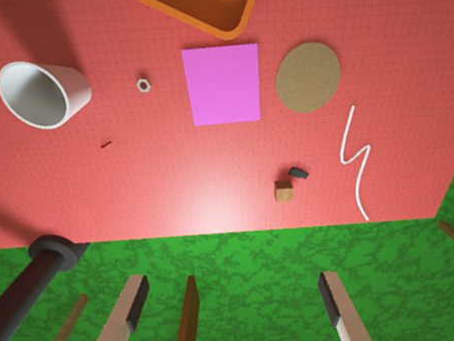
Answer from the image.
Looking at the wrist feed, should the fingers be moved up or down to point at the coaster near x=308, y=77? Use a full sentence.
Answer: In the camera picture, the jaws need to travel toward the coaster by going up.
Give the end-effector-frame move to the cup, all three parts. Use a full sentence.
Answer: For the tool tip to get to the cup, move it 0.254 meters left, 0.067 meters up and 0.252 meters forward.
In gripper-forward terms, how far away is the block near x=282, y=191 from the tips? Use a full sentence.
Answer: The approach depth from the fingertips to the block near x=282, y=191 is about 0.258 meters.
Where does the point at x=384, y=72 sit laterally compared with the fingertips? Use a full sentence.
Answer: The side-to-side move that centers the gripper on the point at x=384, y=72 is 0.223 meters right.
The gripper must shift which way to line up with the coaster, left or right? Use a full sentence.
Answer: To reach the coaster, the hand has to go right.
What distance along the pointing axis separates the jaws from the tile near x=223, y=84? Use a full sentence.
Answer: Projected onto the approach axis, the distance from the fingertips to the tile near x=223, y=84 comes to 0.277 meters.
